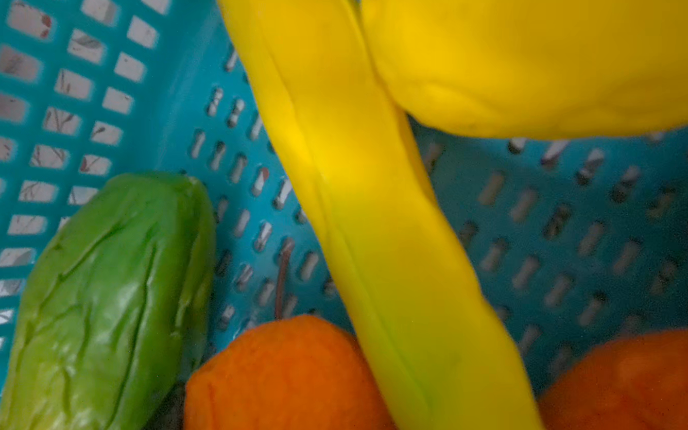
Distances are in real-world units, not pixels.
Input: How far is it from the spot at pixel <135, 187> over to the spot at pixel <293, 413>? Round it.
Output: 7 cm
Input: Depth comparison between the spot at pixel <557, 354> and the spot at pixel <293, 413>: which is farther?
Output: The spot at pixel <557, 354>
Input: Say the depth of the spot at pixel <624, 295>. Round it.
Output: 10 cm
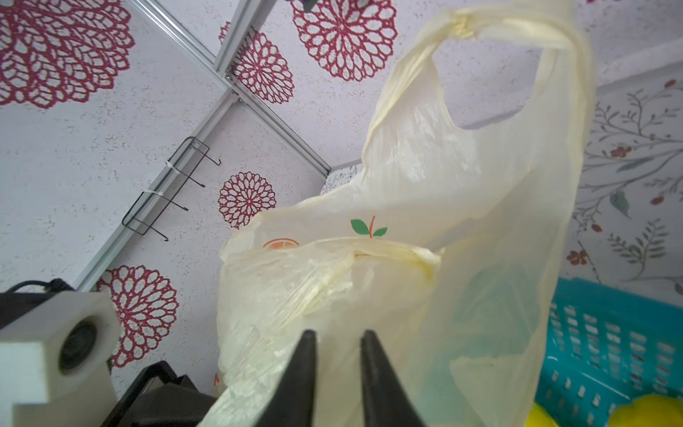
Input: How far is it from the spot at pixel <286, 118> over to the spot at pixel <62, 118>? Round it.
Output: 48 cm
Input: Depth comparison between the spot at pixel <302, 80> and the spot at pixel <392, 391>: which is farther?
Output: The spot at pixel <302, 80>
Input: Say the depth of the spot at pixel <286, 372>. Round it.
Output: 7 cm
